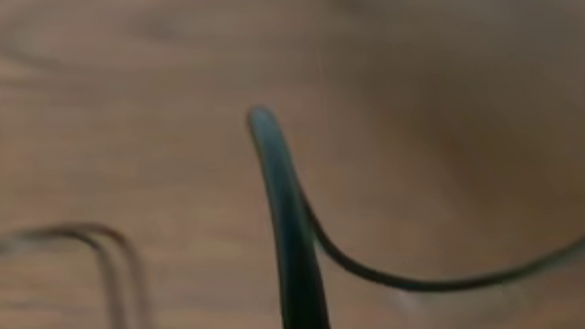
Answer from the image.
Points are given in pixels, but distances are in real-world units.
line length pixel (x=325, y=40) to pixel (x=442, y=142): 106 mm
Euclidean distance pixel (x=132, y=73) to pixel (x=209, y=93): 55 mm
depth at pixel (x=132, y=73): 439 mm
